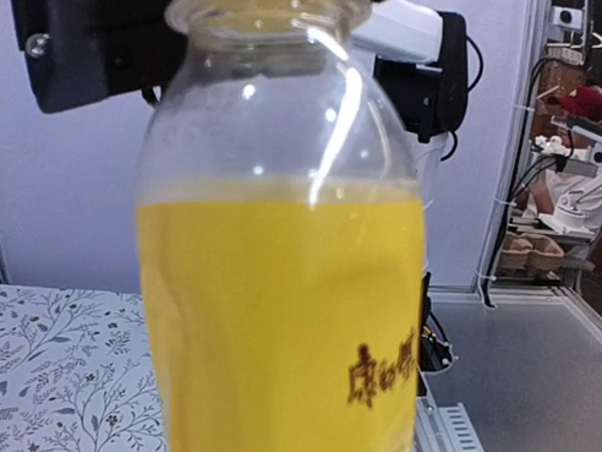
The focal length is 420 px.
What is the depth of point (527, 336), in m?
0.674
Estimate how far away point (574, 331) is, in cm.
69.2
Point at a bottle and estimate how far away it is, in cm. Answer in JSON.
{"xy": [280, 213], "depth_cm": 4.2}
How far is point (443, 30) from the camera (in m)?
0.344
